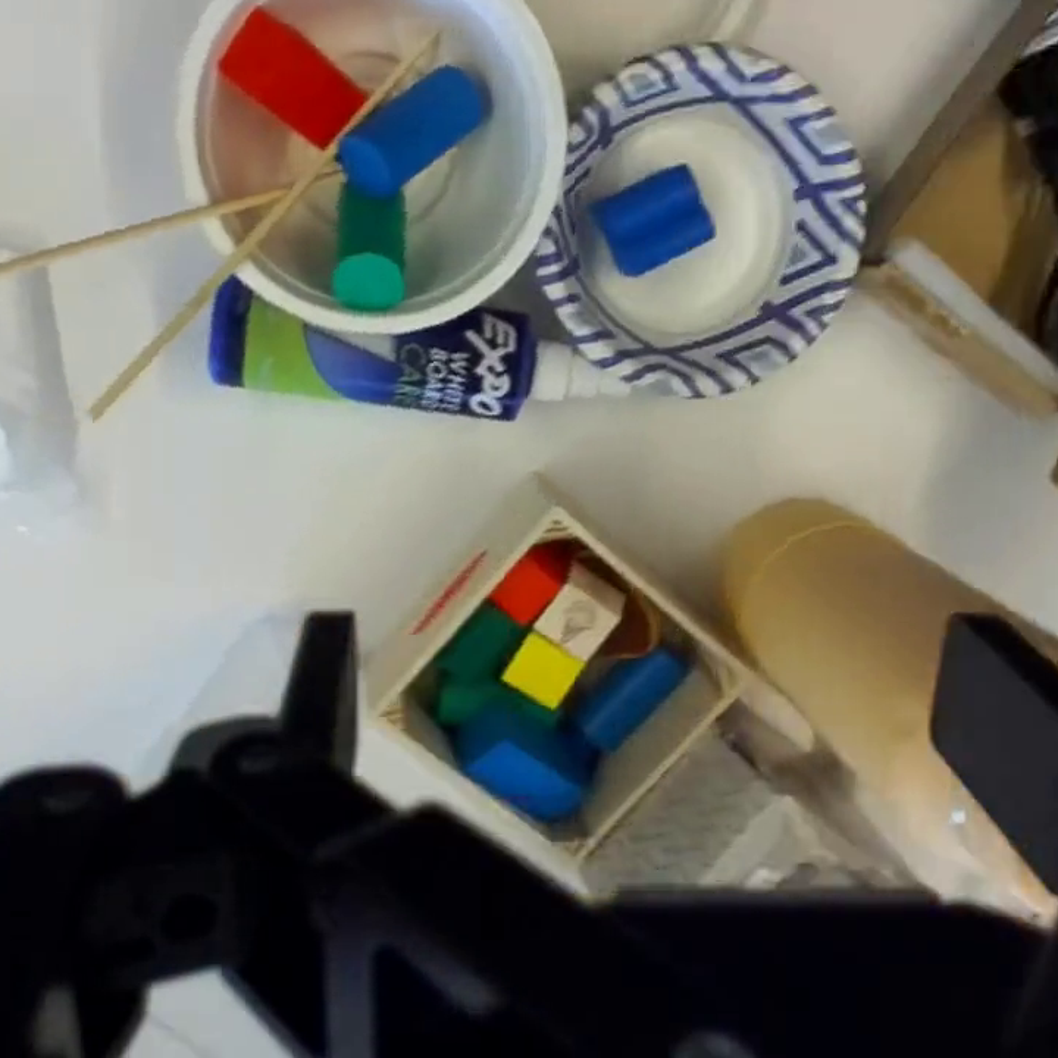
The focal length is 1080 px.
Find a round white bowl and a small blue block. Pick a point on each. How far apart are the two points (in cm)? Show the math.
Round white bowl: at (516, 190), depth ≈ 46.5 cm
Small blue block: at (653, 219), depth ≈ 48.8 cm
Difference across the image ≈ 6.4 cm
Depth difference = 48.8 - 46.5 = 2.3 cm
Straight-line distance = √(difference across the image² + depth difference²) = √(6.4² + 2.3²) = 6.8 cm
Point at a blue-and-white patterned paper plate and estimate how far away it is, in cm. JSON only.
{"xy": [822, 243], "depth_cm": 50.4}
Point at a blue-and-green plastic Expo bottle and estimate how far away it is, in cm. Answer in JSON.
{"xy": [376, 353], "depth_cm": 47.5}
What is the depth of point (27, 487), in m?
0.514
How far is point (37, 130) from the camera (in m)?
0.471
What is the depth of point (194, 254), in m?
0.492
